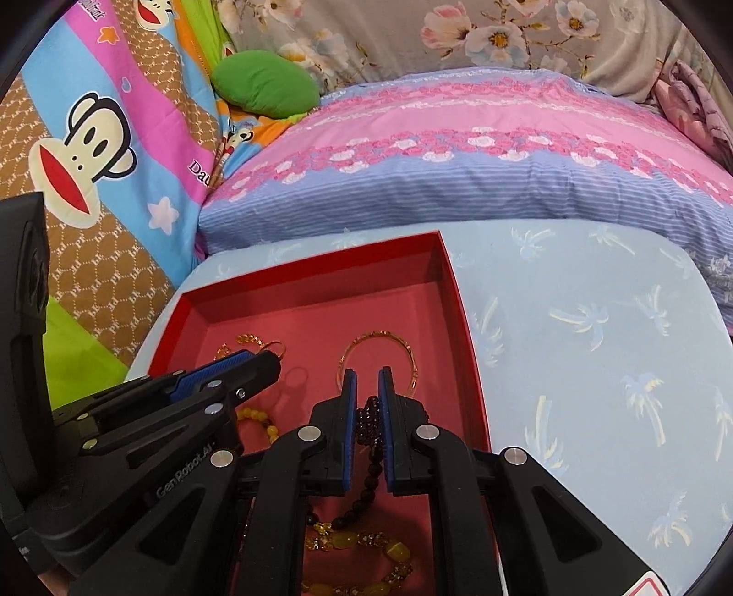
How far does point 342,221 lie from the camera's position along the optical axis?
0.340m

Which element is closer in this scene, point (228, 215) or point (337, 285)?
point (337, 285)

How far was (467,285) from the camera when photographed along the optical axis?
0.687 ft

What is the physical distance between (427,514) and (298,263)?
18.8 cm

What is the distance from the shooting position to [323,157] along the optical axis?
0.381 m

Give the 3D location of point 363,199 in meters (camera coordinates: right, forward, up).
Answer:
(-0.006, 0.315, 0.127)

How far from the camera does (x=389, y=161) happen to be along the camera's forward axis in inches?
12.44

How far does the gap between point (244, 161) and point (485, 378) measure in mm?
601

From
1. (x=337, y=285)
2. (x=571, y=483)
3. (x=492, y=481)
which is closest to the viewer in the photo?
(x=492, y=481)

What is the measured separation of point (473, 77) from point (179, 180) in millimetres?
848

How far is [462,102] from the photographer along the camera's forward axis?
0.457 metres

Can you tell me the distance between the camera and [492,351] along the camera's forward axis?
17.1 centimetres

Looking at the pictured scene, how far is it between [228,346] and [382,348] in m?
0.144

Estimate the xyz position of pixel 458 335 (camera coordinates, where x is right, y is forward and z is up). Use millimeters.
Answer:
(51, 154, -15)

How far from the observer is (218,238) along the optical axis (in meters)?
0.411

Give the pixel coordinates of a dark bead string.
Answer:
(371, 427)

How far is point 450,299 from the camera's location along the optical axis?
0.556 ft
